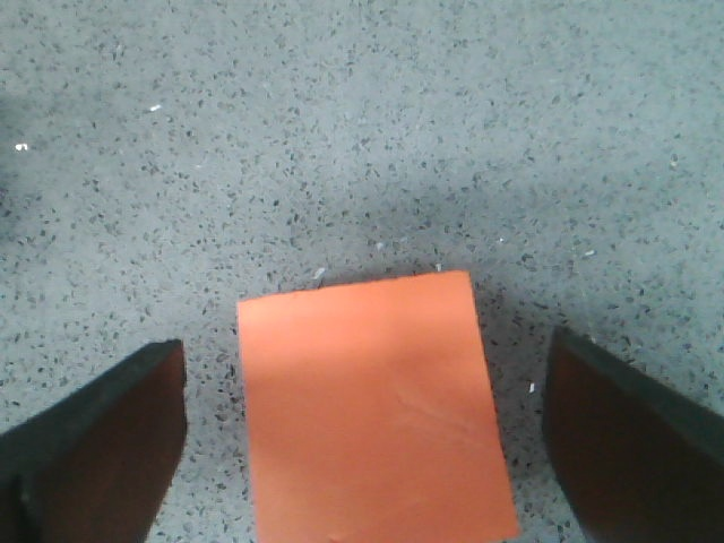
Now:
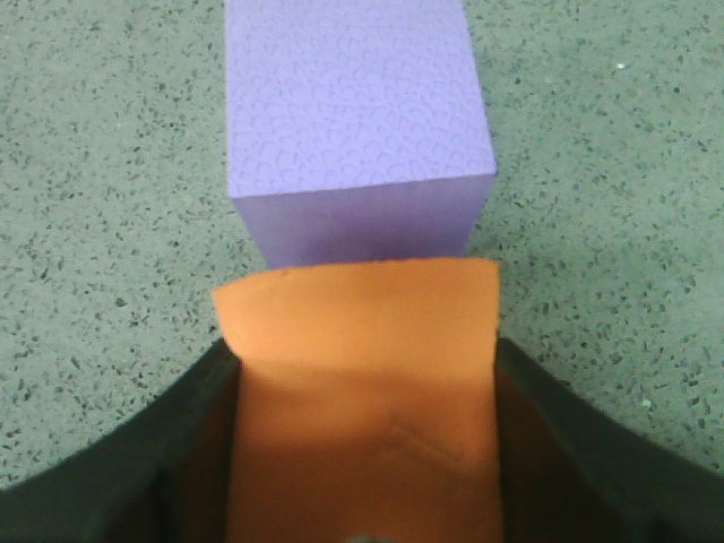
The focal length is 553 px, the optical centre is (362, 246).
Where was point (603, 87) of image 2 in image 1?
[124, 130]
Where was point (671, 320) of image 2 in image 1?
[120, 346]
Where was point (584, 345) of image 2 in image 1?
[40, 370]
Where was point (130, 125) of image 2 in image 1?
out of view
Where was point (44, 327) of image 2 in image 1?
out of view
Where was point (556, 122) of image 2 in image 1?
[73, 164]
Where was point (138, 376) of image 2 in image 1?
out of view
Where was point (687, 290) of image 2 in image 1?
[142, 318]
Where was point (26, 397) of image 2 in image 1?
out of view
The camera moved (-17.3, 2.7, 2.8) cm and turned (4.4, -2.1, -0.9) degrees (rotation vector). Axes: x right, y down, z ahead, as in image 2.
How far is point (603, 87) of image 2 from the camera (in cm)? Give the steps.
Match in image 1: (124, 130)
Lens distortion: small
Without the rotation = (124, 130) rotated by (-4.4, 2.1, 0.9) degrees = (152, 172)
Disparity in x = 152 - 603 = -451 px
Pixels from centre = 152 - 362 = -210 px
Depth = (focal length * move right - pixels from centre * move ahead) / disparity = (553 * (-17.3) - (-210) * 2.8) / (-451) = (-9566.9 - (-588)) / (-451) = -8978.9 / (-451) = 19.9 cm
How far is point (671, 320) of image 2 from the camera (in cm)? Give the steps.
Match in image 1: (120, 346)
Lens distortion: small
Without the rotation = (120, 346) rotated by (-4.4, 2.1, 0.9) degrees = (138, 385)
Disparity in x = 138 - 671 = -533 px
Pixels from centre = 138 - 362 = -224 px
Depth = (focal length * move right - pixels from centre * move ahead) / disparity = (553 * (-17.3) - (-224) * 2.8) / (-533) = (-9566.9 - (-627.2)) / (-533) = -8939.7 / (-533) = 16.8 cm
